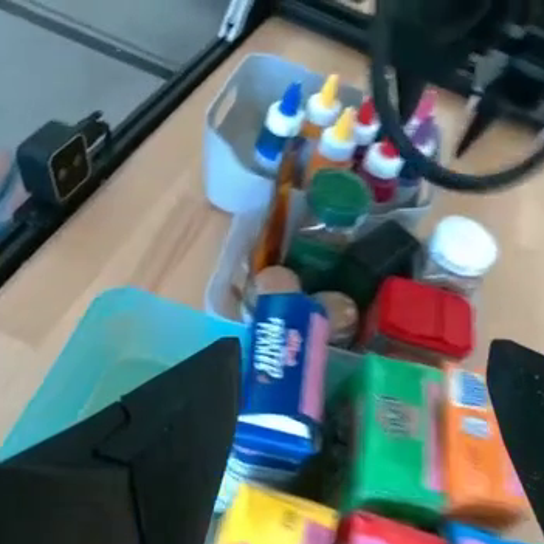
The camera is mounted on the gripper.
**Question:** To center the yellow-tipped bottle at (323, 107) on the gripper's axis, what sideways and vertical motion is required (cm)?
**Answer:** Move 1.2 cm left and 4.0 cm up.

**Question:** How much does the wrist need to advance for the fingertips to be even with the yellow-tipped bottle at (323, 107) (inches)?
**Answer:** Around 13.0 in forward.

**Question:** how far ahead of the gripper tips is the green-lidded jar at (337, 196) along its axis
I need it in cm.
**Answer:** About 23.6 cm, forward only.

